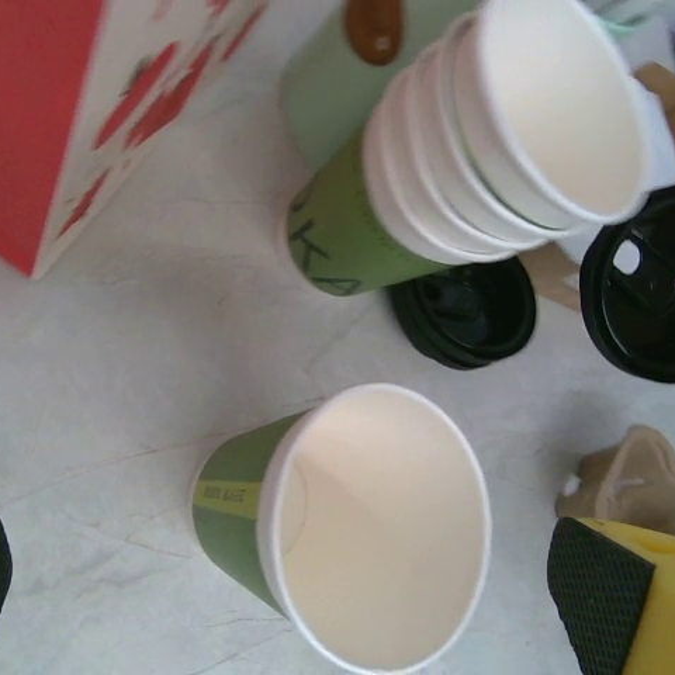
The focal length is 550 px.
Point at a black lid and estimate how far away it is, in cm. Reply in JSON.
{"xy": [650, 312], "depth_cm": 25.5}
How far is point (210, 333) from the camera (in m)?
0.28
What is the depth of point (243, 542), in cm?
18.0
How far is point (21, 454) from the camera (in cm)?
22.7
